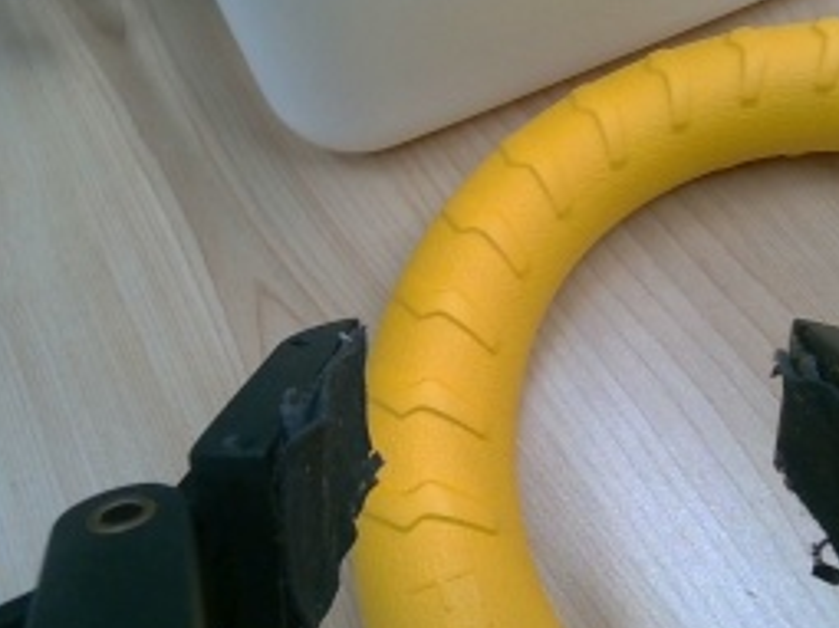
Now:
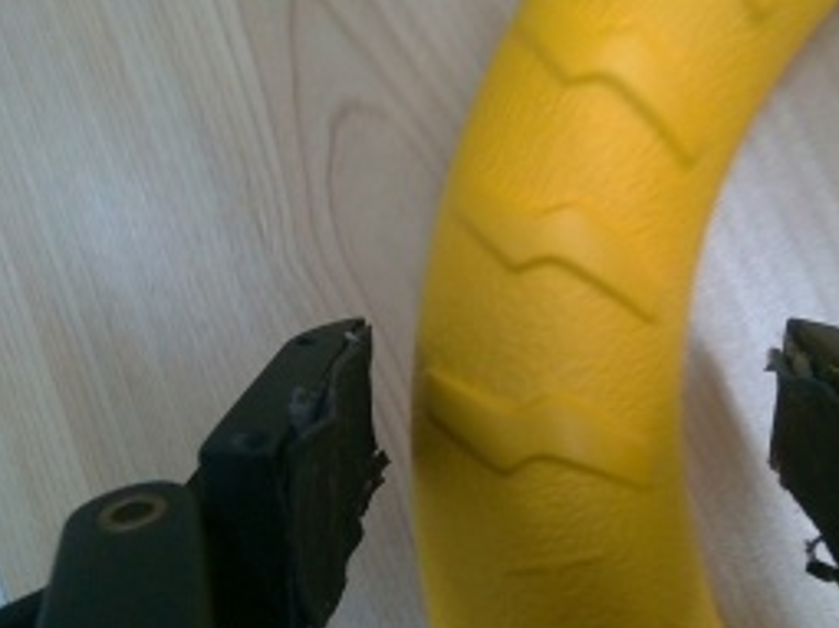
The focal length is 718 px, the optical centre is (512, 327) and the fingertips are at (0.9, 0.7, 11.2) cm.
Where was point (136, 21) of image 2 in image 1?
[155, 325]
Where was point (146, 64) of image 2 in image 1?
[162, 350]
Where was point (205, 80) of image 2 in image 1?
[202, 356]
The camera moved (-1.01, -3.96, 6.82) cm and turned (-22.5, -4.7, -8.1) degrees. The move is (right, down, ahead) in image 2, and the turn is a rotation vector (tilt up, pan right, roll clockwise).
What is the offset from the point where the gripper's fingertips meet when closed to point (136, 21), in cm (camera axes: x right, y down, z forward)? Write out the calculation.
Same point in image 1: (155, 325)
Lens distortion: small
With the camera's turn undone = (155, 325) rotated by (22.5, 4.7, 8.1) degrees = (221, -18)
Shift in x = 221 − 136 = 85 px
Pixels from centre = 221 − 512 = -291 px
Depth = (focal length × move right − pixels from centre × move ahead) / shift = (718 × (-1.01) − (-291) × 6.82) / 85 = (-725.18 − (-1984.62)) / 85 = 1259.44 / 85 = 14.8 cm
Right of the camera = (x − centre x) × depth / focal length = (136 − 512) × 14.8 / 718 = -7.8 cm
Down from the camera = (y − centre y) × depth / focal length = (21 − 327) × 14.8 / 718 = -6.3 cm
Offset = (right, down, depth) − fingertips = (-7.8, -6.3, 14.8) − (0.9, 0.7, 11.2) = (-8.7, -7.0, 3.6) cm
If I closed now, would that point be between the fingertips? no
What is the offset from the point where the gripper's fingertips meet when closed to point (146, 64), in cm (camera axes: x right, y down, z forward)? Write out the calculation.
Same point in image 1: (162, 350)
Lens distortion: small
With the camera's turn undone = (162, 350) rotated by (22.5, 4.7, 8.1) degrees = (229, 12)
Shift in x = 229 − 146 = 83 px
Pixels from centre = 229 − 512 = -283 px
Depth = (focal length × move right − pixels from centre × move ahead) / shift = (718 × (-1.01) − (-283) × 6.82) / 83 = (-725.18 − (-1930.06)) / 83 = 1204.88 / 83 = 14.5 cm
Right of the camera = (x − centre x) × depth / focal length = (146 − 512) × 14.5 / 718 = -7.4 cm
Down from the camera = (y − centre y) × depth / focal length = (64 − 327) × 14.5 / 718 = -5.3 cm
Offset = (right, down, depth) − fingertips = (-7.4, -5.3, 14.5) − (0.9, 0.7, 11.2) = (-8.3, -6.0, 3.3) cm
If I closed now, would that point be between the fingertips? no
